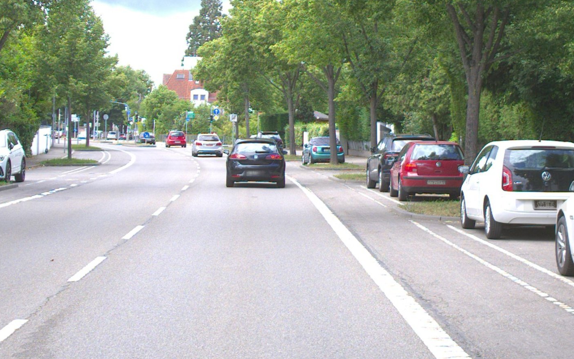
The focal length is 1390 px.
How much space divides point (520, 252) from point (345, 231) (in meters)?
4.30

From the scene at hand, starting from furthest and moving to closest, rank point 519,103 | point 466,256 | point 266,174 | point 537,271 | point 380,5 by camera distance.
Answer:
1. point 266,174
2. point 519,103
3. point 380,5
4. point 466,256
5. point 537,271

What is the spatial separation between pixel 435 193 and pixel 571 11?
362 inches

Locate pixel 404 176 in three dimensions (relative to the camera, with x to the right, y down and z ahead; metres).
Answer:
(2.95, -0.09, 34.83)

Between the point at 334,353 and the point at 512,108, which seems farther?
the point at 512,108

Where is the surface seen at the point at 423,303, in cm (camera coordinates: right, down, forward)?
(126, 114, 1294)

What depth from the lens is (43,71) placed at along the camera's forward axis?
63.6 m

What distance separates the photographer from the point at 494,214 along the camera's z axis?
2129cm

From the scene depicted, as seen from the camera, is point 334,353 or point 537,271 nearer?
point 334,353

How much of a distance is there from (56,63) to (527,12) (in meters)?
42.0

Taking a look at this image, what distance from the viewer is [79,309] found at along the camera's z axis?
12.2m

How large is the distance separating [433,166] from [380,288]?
1838 centimetres

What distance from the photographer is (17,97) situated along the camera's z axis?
185 ft

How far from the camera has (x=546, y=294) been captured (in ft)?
44.8

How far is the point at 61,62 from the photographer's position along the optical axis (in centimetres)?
6619

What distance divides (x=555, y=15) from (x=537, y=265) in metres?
8.95

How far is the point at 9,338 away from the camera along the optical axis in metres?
10.5

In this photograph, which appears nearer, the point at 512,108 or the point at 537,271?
the point at 537,271

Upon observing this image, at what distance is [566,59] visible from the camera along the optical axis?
2760 cm

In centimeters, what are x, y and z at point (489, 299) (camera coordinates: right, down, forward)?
(192, 113, 1329)

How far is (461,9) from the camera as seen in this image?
91.2 ft

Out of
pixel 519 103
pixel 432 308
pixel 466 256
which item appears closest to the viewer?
pixel 432 308

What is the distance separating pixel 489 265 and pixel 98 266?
15.3ft
